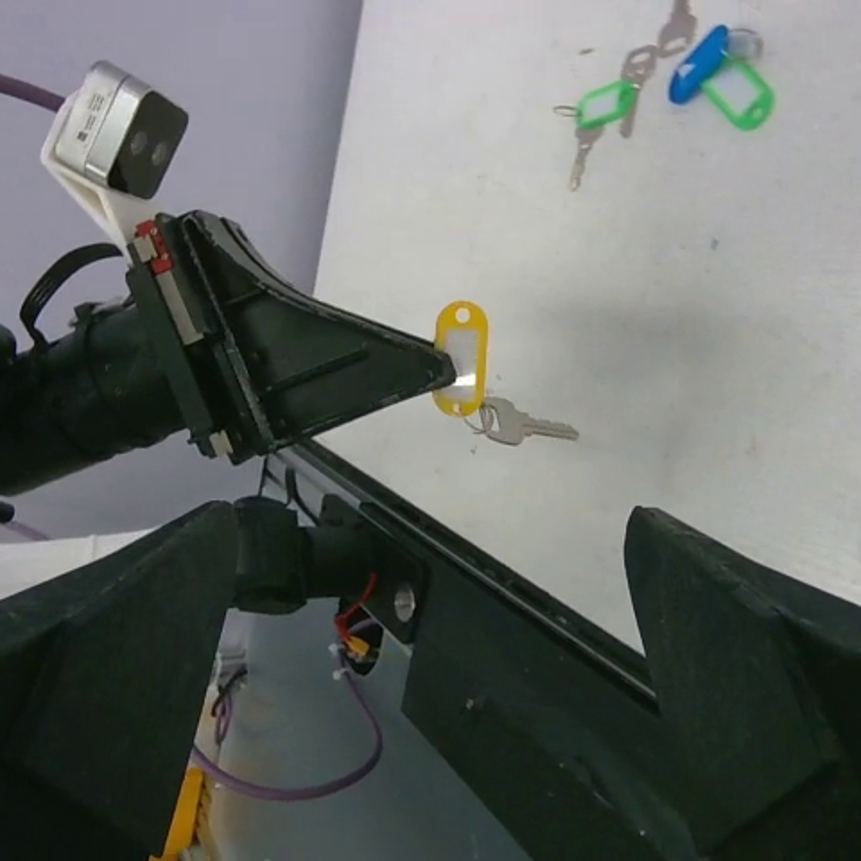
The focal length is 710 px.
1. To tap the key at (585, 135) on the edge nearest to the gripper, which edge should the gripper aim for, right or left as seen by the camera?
left
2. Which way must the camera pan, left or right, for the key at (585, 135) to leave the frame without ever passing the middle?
left
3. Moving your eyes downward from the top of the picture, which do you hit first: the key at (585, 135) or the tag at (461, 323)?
the key
